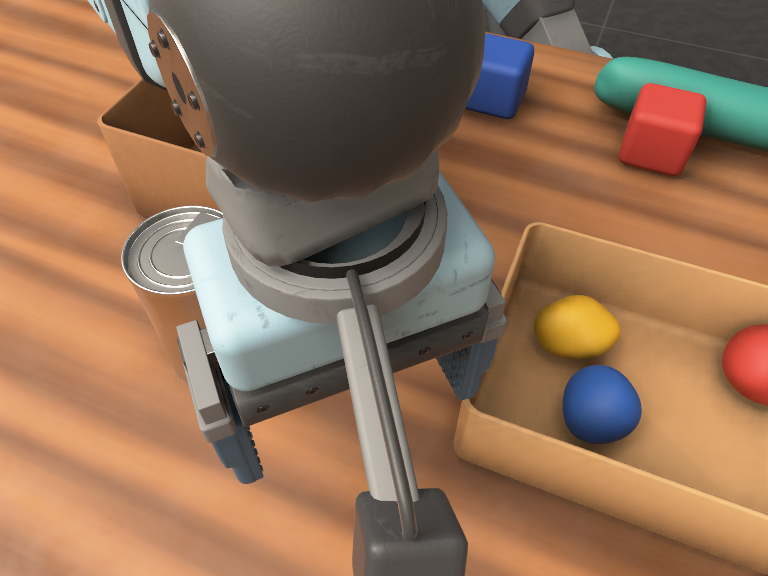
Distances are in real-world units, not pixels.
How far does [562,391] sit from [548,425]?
2.5 centimetres

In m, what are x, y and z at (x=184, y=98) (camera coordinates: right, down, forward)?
(-0.044, -0.042, 0.139)

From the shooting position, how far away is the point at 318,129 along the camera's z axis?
0.125 metres

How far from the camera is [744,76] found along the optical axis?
185.8 cm

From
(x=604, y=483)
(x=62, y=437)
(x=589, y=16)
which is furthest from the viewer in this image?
(x=589, y=16)

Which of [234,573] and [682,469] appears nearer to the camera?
[234,573]

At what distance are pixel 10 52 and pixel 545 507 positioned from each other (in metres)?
0.625

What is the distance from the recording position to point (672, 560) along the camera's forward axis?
32.1cm

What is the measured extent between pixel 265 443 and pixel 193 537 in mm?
61

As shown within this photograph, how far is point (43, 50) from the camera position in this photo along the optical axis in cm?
60.9

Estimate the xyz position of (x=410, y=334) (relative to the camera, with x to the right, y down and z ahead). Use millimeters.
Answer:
(9, 16, 218)

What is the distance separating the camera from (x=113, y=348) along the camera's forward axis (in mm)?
400

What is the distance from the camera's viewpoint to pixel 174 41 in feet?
0.407

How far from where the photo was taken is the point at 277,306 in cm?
18.4

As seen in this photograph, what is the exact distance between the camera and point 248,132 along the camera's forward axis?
128 millimetres

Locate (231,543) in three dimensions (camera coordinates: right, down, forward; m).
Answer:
(-0.079, 0.132, 0.326)

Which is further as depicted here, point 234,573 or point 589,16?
point 589,16

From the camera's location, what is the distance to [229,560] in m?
0.321

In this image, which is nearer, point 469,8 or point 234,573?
point 469,8

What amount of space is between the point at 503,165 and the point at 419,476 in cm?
26.9

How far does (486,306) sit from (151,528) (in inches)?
8.64

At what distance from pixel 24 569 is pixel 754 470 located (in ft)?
1.277

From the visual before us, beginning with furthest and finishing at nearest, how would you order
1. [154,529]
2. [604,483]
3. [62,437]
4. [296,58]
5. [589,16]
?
[589,16]
[62,437]
[154,529]
[604,483]
[296,58]
